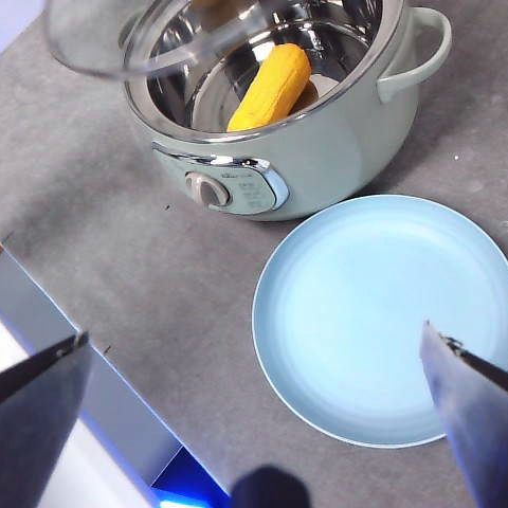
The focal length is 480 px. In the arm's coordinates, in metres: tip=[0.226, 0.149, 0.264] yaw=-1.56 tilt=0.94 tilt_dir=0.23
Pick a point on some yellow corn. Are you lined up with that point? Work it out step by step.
Yellow corn: at (279, 82)
Spot straight below the gripper: (356, 462)
Error right in the picture ≈ -0.027 m
Error up in the picture ≈ 0.288 m
Picture right, in the arm's axes = (cos(yaw), sin(yaw)) = (cos(-1.56), sin(-1.56)) = (0.011, -1.000)
Picture up, in the arm's axes = (-sin(yaw), cos(yaw)) = (1.000, 0.011)
Move = error right * picture right + error up * picture up = -0.027 * (0.011, -1.000) + 0.288 * (1.000, 0.011) = (0.288, 0.030) m
Target = tip + move = (0.226, 0.149) + (0.288, 0.030) = (0.514, 0.179) m
Distance to move = sqrt(0.288^2 + 0.030^2) = 0.290 m
Lined up (within 0.02 m)? 0.290 >= 0.02, so no
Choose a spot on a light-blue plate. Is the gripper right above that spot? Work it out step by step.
Light-blue plate: at (376, 265)
Spot straight below the gripper: (356, 462)
Error right in the picture ≈ 0.033 m
Error up in the picture ≈ 0.150 m
Picture right, in the arm's axes = (cos(yaw), sin(yaw)) = (cos(-1.56), sin(-1.56)) = (0.011, -1.000)
Picture up, in the arm's axes = (-sin(yaw), cos(yaw)) = (1.000, 0.011)
Move = error right * picture right + error up * picture up = 0.033 * (0.011, -1.000) + 0.150 * (1.000, 0.011) = (0.150, -0.031) m
Target = tip + move = (0.226, 0.149) + (0.150, -0.031) = (0.376, 0.118) m
Distance to move = sqrt(0.150^2 + (-0.031)^2) = 0.153 m
Lined up (within 0.02 m)? 0.153 >= 0.02, so no
